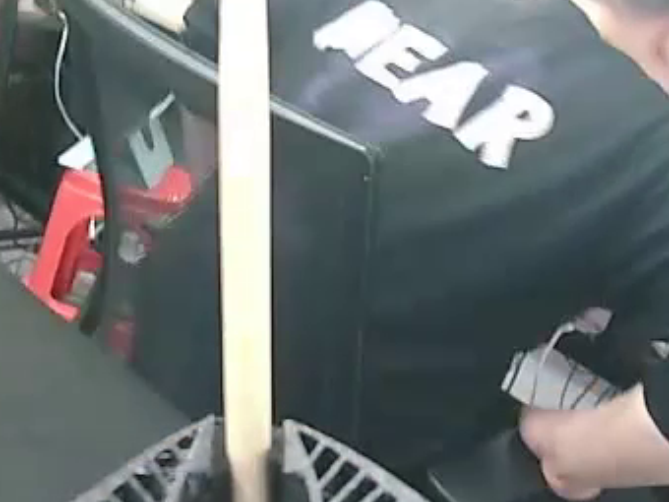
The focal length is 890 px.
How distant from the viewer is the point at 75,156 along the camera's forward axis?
164.7 cm

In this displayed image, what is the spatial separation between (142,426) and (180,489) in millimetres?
451

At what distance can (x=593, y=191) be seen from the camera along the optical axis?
67.3cm

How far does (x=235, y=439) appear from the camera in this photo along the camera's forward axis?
12.7 cm

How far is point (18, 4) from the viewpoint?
6.207ft

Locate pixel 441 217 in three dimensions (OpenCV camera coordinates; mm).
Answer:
(82, -25, 686)

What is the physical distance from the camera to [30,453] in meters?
0.491

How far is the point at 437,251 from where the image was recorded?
0.691m

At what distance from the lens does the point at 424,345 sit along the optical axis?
0.712m

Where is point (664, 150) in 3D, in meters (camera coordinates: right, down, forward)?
(0.243, -0.074, 0.674)

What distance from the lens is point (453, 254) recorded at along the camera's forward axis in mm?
689

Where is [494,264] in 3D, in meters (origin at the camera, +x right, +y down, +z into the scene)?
(0.122, 0.011, 0.687)

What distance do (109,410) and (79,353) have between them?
0.063 metres

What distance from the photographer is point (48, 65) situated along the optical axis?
80.54 inches

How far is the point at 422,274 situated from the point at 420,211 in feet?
0.160

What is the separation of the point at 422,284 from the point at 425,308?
0.019 meters
